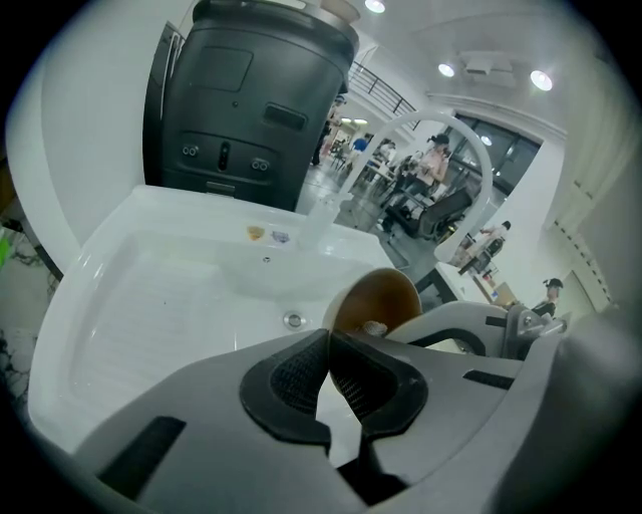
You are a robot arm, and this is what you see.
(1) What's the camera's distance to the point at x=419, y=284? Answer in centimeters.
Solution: roughly 90.0 centimeters
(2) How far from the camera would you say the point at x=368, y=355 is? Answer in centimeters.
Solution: roughly 7.0 centimeters
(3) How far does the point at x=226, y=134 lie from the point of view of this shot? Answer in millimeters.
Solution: roughly 322 millimeters
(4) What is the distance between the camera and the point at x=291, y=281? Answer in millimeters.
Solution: roughly 377 millimeters
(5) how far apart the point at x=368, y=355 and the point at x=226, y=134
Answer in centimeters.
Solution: roughly 56.4 centimeters
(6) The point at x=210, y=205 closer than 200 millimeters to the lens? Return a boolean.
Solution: false
